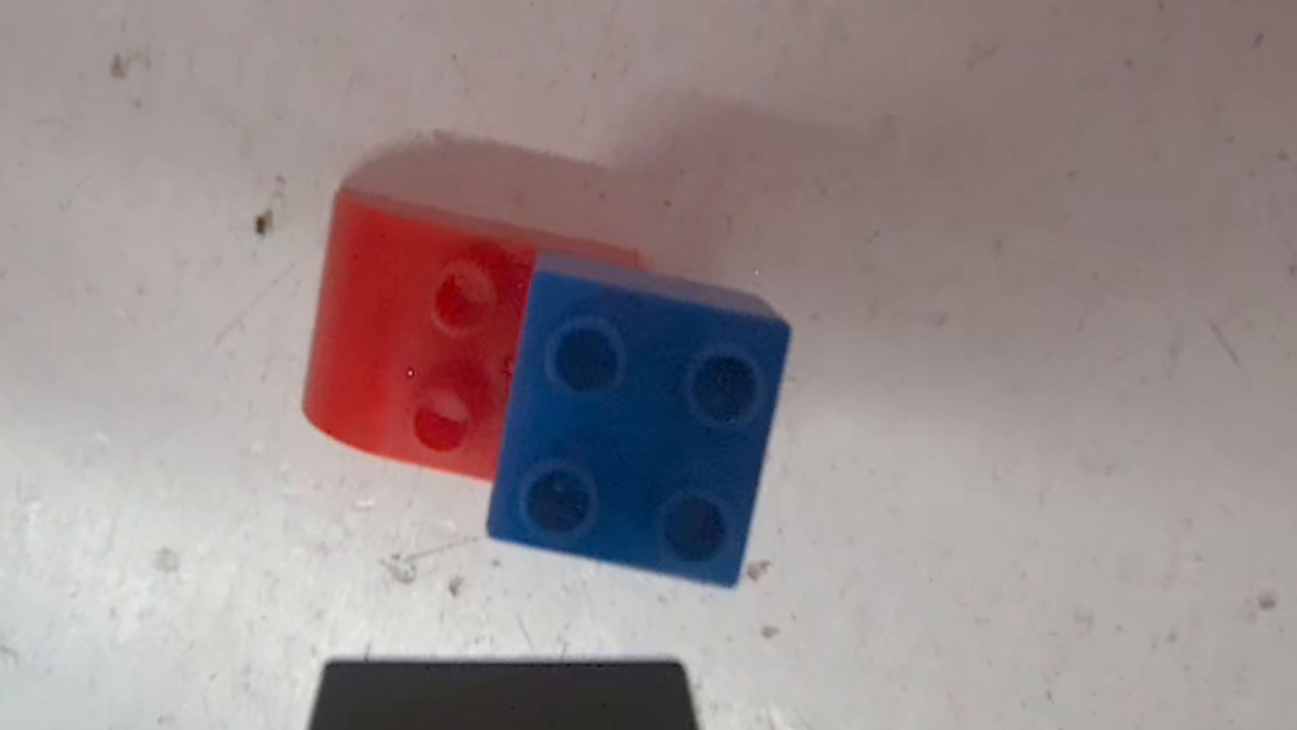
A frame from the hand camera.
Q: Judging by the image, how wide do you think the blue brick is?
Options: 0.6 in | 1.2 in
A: 1.2 in
